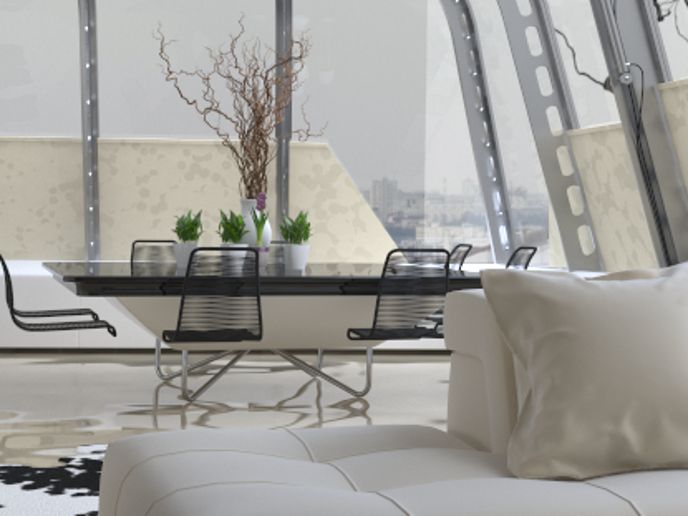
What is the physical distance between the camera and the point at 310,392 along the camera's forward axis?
9.27 m

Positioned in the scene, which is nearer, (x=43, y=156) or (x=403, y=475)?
(x=403, y=475)

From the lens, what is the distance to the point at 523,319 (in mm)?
3453

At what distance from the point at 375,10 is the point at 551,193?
2.43m

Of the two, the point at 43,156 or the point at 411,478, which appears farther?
the point at 43,156

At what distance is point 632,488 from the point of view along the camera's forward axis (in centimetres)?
304

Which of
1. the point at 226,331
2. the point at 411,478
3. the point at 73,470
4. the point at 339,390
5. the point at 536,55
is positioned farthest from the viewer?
the point at 536,55

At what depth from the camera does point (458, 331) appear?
13.1 ft

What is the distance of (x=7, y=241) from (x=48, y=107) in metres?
1.17

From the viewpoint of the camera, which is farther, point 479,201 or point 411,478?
point 479,201

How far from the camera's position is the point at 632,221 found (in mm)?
9784

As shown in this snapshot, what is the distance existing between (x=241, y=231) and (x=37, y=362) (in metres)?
2.96

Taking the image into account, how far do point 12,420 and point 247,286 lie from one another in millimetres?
1385

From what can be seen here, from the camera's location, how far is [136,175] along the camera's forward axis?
1225 cm

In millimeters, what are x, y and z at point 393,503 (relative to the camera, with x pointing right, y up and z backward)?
(100, -475, -2911)

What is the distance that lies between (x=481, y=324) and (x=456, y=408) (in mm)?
361

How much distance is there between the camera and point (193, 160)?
12.2m

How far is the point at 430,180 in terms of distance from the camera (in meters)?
12.3

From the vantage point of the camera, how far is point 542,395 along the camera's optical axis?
3.31m

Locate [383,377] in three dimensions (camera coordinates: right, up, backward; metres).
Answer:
(0.28, -0.81, -10.21)

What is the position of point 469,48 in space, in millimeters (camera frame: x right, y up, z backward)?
(1020, 1698, -11859)

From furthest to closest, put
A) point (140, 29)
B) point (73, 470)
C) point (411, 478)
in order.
point (140, 29), point (73, 470), point (411, 478)

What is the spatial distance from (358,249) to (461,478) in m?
9.21
